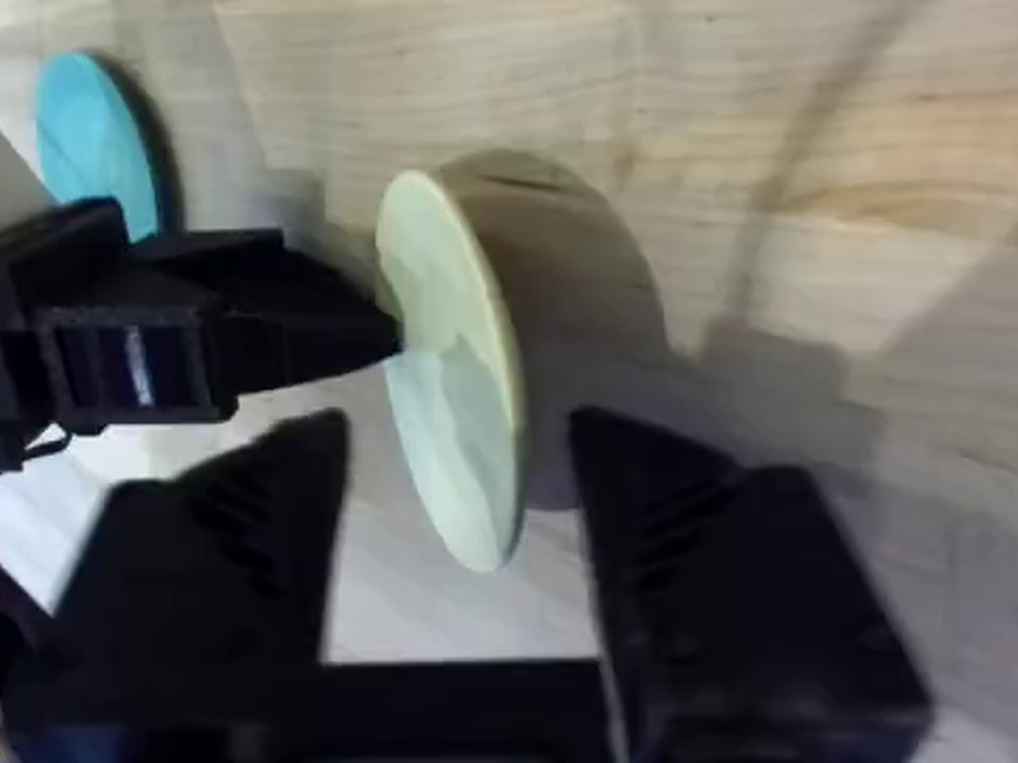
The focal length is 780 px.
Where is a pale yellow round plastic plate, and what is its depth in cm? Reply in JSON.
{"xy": [454, 380], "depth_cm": 21.5}
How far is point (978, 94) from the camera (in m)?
0.143
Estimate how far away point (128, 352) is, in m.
0.223
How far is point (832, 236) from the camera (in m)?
0.168
